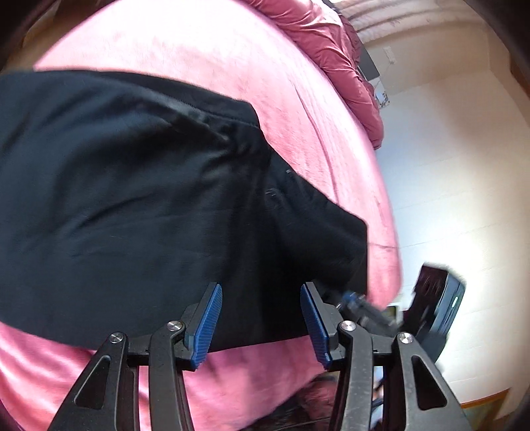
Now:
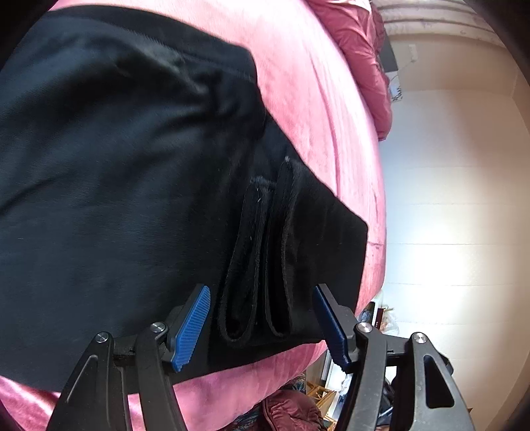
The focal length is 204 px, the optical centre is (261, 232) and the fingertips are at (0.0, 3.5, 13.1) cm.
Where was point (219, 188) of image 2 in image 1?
[246, 203]
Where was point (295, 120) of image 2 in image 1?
[292, 148]
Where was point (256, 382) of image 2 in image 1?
[291, 366]
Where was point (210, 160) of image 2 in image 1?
[238, 184]
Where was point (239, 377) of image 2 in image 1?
[277, 359]
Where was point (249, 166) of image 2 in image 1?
[263, 187]
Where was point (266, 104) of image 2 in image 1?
[268, 141]
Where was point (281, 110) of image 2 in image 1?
[279, 142]
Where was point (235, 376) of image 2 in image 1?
[274, 357]
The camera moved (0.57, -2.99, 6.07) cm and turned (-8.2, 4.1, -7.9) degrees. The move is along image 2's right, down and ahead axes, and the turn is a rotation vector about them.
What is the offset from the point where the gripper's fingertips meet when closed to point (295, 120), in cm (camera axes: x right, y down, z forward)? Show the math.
In image 1: (292, 148)
Lens distortion: too large to triangulate
Depth ≈ 23.7 cm
Right of the camera ≈ 4.5 cm
Down from the camera ≈ -14.8 cm
From the fingertips = (right, down, depth) − fingertips = (4.5, -14.8, 23.7) − (0.0, 3.5, 13.1) = (4.5, -18.3, 10.6) cm
Between the fingers? no
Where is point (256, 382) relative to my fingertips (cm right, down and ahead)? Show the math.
In image 1: (291, 366)
Lens distortion: too large to triangulate
Depth ≈ 18.3 cm
Right of the camera ≈ -0.5 cm
Down from the camera ≈ 16.8 cm
From the fingertips = (right, down, depth) − fingertips = (-0.5, 16.8, 18.3) − (0.0, 3.5, 13.1) = (-0.5, 13.3, 5.2) cm
Between the fingers? no
